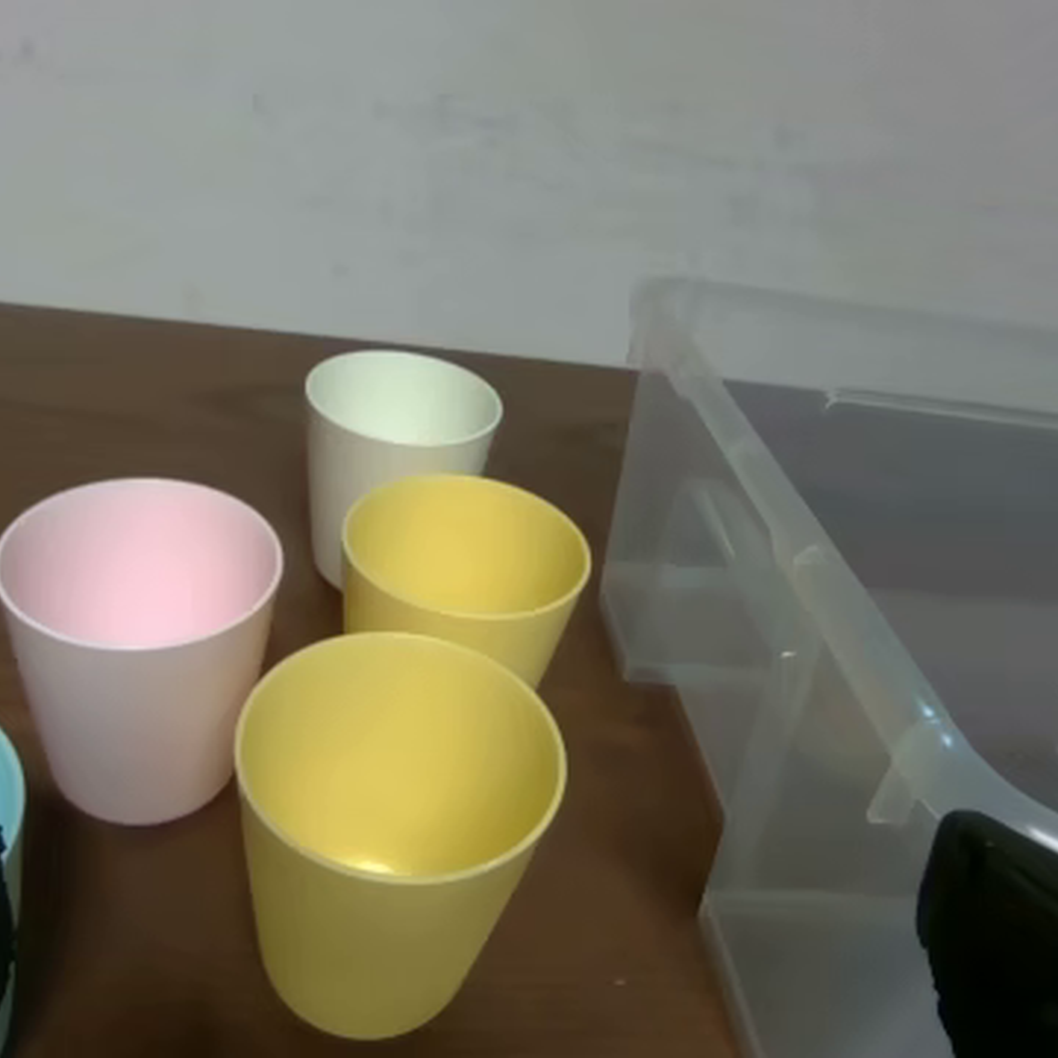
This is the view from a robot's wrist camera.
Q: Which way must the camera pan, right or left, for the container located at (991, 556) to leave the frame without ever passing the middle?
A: left
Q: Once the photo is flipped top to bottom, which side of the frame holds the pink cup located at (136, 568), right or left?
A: left
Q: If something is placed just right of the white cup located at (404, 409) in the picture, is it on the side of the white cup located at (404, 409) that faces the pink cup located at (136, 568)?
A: no
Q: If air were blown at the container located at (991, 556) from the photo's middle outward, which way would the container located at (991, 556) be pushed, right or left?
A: right
